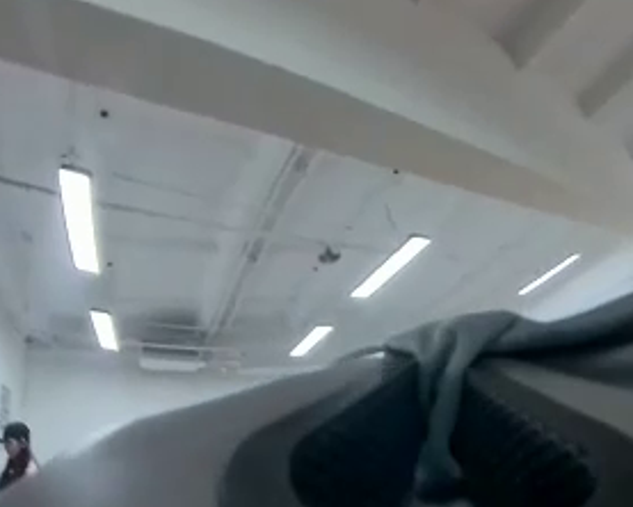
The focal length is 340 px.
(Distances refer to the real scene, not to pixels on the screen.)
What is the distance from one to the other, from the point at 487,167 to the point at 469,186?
0.121m

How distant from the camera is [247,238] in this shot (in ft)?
13.007

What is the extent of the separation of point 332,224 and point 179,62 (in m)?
3.326

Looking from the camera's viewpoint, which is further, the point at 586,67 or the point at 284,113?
the point at 586,67

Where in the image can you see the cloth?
(453, 480)

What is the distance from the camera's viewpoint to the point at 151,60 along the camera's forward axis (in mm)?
815

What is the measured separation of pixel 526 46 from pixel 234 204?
121.64 inches

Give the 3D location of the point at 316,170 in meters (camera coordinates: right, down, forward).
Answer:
(-0.018, -0.778, 3.253)

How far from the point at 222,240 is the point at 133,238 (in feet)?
3.091

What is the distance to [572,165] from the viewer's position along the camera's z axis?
1.675m

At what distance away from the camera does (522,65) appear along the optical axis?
2237 mm

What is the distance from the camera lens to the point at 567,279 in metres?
5.231

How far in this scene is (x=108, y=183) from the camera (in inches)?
119.82

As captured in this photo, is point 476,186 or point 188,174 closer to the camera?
point 476,186

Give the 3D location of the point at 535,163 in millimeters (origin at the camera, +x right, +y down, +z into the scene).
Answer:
(1041, -416, 1388)

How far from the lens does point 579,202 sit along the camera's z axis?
1618 mm

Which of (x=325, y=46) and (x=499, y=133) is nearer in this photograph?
(x=325, y=46)

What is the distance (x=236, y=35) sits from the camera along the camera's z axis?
85.1cm
